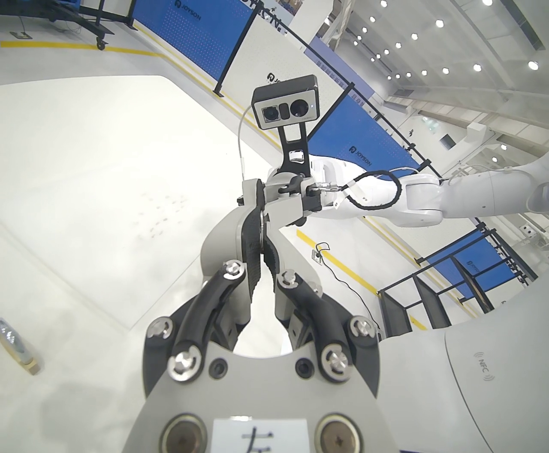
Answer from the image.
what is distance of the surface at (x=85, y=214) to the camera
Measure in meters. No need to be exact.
0.25 m

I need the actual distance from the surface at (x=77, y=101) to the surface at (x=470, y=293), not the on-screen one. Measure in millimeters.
6519 mm

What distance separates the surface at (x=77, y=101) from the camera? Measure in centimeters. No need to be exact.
34 cm

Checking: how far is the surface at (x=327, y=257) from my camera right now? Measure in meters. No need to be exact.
2.08 m

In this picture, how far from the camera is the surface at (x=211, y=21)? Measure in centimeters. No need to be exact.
244 cm

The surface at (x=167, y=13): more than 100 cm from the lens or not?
yes

